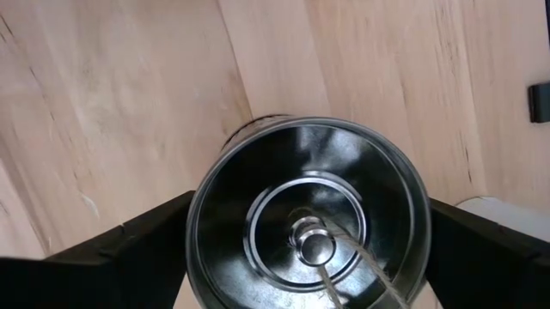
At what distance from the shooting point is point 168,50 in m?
0.153

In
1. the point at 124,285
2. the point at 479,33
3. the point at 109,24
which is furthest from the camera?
the point at 479,33

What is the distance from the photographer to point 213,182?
8.0 cm

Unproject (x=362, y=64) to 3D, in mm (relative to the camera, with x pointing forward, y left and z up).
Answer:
(168, -52, 56)

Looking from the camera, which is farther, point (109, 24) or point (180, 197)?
point (109, 24)

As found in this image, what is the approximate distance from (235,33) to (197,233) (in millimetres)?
119

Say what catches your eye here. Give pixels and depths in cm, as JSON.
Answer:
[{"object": "squat silver holder", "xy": [309, 218], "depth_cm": 8.1}]

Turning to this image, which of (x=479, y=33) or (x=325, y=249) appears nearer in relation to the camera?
(x=325, y=249)

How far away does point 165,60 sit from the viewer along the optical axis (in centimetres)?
15.4

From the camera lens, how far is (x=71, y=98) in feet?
0.493

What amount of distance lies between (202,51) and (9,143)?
0.117m

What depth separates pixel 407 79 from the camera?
17.3 cm

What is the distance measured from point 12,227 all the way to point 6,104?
0.069 meters

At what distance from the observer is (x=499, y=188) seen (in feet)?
0.636

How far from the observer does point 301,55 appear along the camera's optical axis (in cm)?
16.3

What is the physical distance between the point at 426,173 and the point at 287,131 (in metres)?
0.143

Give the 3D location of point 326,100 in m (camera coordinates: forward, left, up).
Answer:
(0.169, -0.030, 0.034)

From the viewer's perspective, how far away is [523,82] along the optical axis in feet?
0.604
